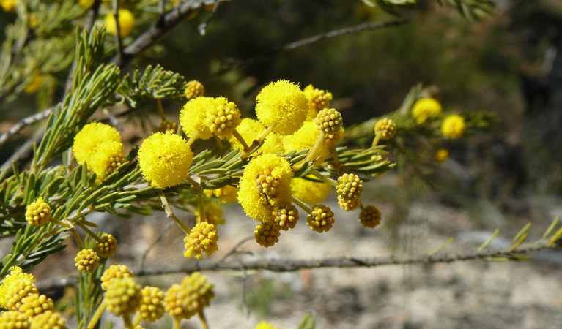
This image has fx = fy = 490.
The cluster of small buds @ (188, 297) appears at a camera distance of seven centimetres.
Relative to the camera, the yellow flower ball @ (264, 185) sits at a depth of seven centimetres.
